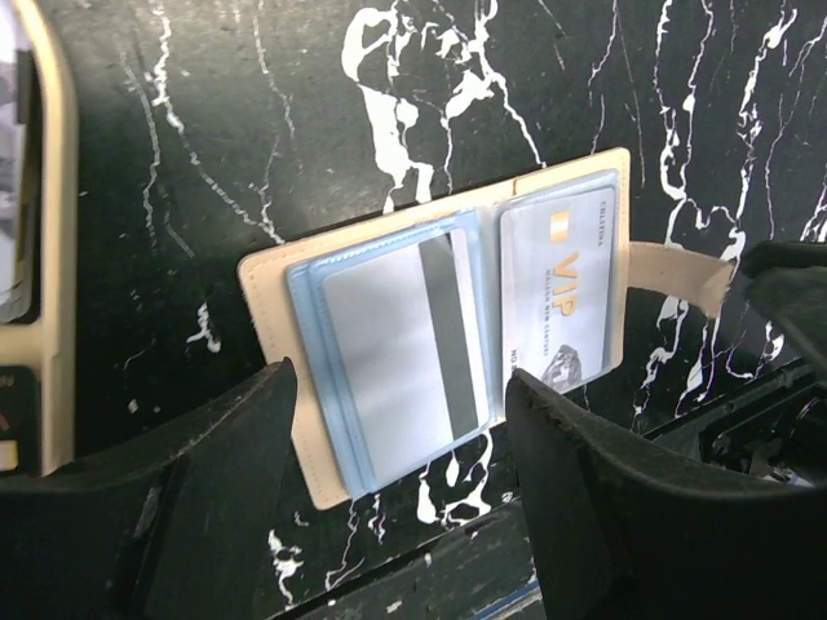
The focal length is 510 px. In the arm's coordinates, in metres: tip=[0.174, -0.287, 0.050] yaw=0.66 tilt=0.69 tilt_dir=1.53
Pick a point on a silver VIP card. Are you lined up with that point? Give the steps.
Silver VIP card: at (556, 242)
Where the gripper would land if lowered straight down: (364, 346)
Offset right in the picture ≈ 0.079 m
Offset up in the picture ≈ 0.027 m
Picture right, in the arm's axes = (cos(yaw), sin(yaw)) = (cos(0.66), sin(0.66)) = (0.790, 0.613)
Picture up, in the arm's axes = (-sin(yaw), cos(yaw)) = (-0.613, 0.790)
Move = offset right × picture right + offset up × picture up = 0.079 × (0.790, 0.613) + 0.027 × (-0.613, 0.790) = (0.046, 0.070) m
New position = tip + move = (0.174, -0.287) + (0.046, 0.070) = (0.220, -0.217) m
Length of the move = √(0.046² + 0.070²) = 0.084 m
Lined up (within 0.02 m)? 0.084 ≥ 0.02, so no
